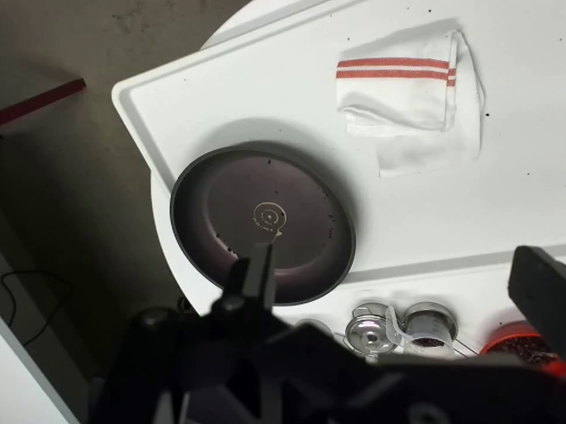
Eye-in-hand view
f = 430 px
the depth at the towel at (412, 100)? Round it. about 22 inches
Is the spot at pixel (375, 296) or is the spot at pixel (520, 178) the farther one from the camera? the spot at pixel (375, 296)
What is the distance between the camera and the spot at pixel (409, 137)? Round it. about 23 inches
What distance separates the spot at pixel (252, 72) from the camera? Round it. about 25 inches
Distance from camera: which is greater, the spot at pixel (73, 335) or the spot at pixel (454, 406)? the spot at pixel (73, 335)
What's the camera's distance to the spot at pixel (82, 82)? Round it. about 60 inches
